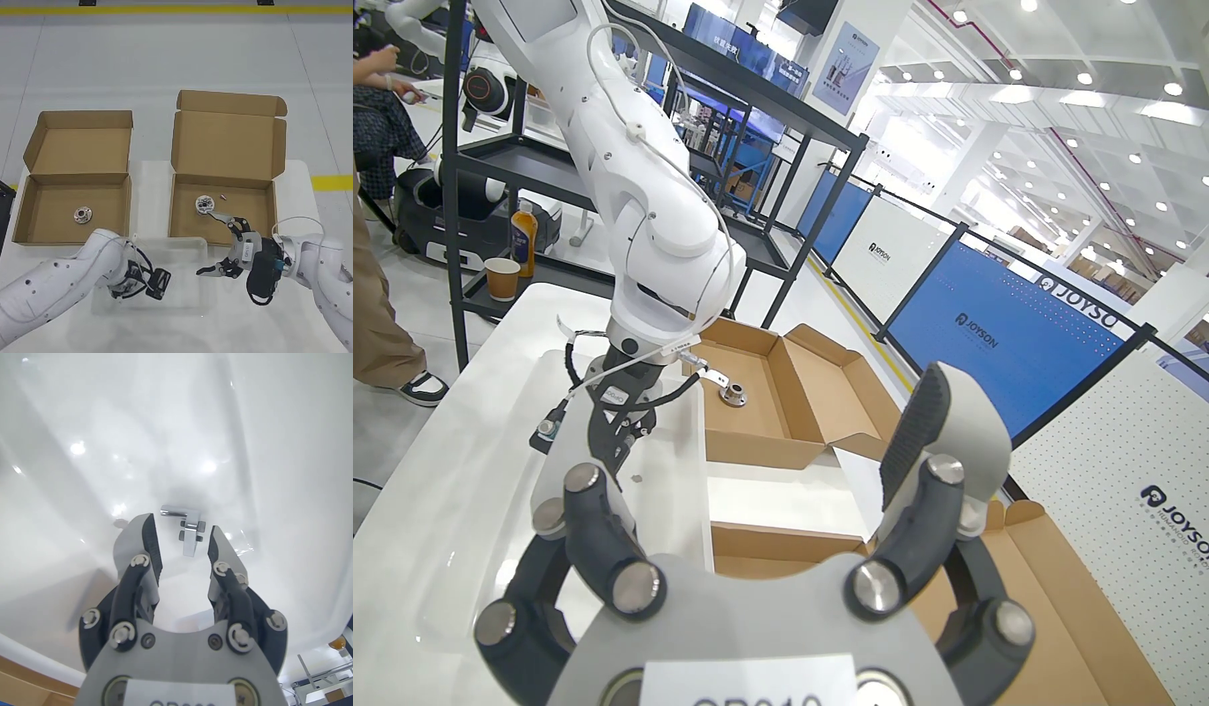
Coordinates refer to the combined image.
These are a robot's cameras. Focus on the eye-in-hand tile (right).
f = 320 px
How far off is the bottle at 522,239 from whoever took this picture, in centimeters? 75.2 centimeters from the camera.
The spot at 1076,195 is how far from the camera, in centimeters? Close to 479.8 centimeters.
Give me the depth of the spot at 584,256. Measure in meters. Looks like 1.342 meters.
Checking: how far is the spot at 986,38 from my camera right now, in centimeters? Maybe 307.1 centimeters.
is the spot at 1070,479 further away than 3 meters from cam no
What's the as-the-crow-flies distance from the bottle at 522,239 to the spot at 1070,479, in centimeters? approx 235.7 centimeters
